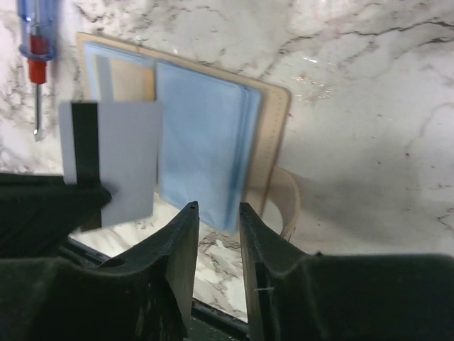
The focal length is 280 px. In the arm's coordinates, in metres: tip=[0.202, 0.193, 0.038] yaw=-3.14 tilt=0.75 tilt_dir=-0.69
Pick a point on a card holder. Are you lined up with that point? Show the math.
Card holder: at (210, 111)
Spot straight below the gripper: (238, 194)
Error right in the image ≈ -0.014 m
Error up in the image ≈ 0.047 m
Image right, in the arm's axes = (cos(yaw), sin(yaw)) = (cos(-3.14), sin(-3.14)) = (-1.000, -0.002)
Image up, in the arm's axes = (-sin(yaw), cos(yaw)) = (0.002, -1.000)
Move = error right * image right + error up * image up = -0.014 * (-1.000, -0.002) + 0.047 * (0.002, -1.000) = (0.014, -0.047) m
New position = tip + move = (0.202, 0.193) + (0.014, -0.047) = (0.216, 0.146) m
Distance to move = sqrt(0.014^2 + (-0.047)^2) = 0.049 m
Lined up (within 0.02 m)? 0.049 >= 0.02, so no
